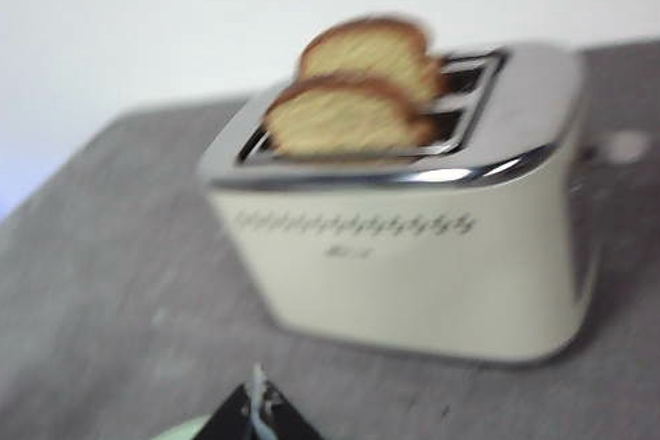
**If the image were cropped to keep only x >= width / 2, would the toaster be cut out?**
no

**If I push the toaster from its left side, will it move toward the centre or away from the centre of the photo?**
away from the centre

